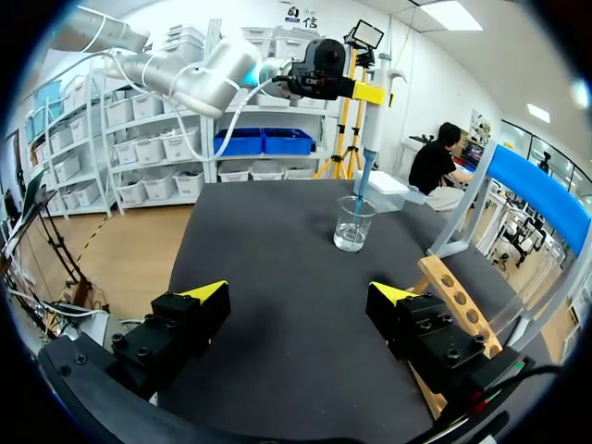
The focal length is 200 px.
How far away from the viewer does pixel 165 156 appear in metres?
1.396

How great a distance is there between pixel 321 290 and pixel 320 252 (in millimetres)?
81

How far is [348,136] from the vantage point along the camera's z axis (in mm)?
2217

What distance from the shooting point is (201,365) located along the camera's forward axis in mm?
149

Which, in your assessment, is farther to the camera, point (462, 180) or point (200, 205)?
point (462, 180)

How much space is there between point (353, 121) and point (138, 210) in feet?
8.992

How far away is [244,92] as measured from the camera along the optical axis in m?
1.338

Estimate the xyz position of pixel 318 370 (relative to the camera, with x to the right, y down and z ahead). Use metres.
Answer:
(0.021, 0.171, 0.165)

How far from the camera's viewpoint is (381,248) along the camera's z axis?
0.354 meters

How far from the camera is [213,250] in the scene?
1.021ft

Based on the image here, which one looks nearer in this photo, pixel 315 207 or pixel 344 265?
pixel 344 265

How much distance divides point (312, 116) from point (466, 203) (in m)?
2.104

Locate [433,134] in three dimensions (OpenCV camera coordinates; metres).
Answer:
(2.210, -1.343, 2.471)

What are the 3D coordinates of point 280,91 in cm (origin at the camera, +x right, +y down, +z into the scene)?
(-3.7, -24.2, 32.3)

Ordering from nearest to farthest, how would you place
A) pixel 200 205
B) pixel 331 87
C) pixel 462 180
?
pixel 331 87 < pixel 200 205 < pixel 462 180

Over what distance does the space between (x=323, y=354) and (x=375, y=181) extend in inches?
16.45

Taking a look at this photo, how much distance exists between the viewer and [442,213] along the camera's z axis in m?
1.387

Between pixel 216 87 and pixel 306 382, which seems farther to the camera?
pixel 216 87

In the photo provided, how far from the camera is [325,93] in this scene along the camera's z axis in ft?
0.847

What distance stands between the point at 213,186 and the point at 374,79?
1.575ft

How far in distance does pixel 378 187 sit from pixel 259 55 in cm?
40.9

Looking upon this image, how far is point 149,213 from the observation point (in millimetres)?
1615

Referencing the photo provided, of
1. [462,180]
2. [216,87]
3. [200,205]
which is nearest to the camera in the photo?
[216,87]
